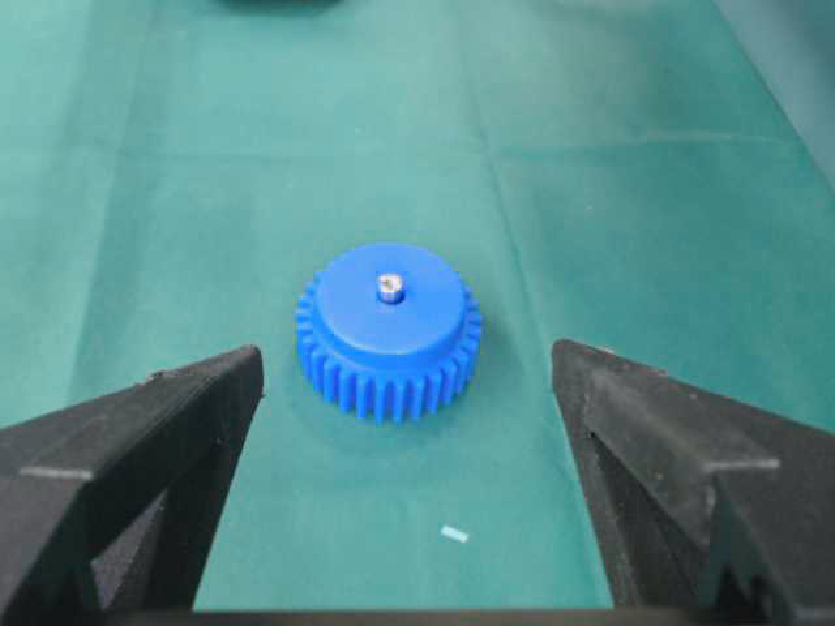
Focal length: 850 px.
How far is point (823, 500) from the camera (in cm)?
8.4
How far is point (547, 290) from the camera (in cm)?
47.1
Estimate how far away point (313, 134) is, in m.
0.55
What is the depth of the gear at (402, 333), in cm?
41.6
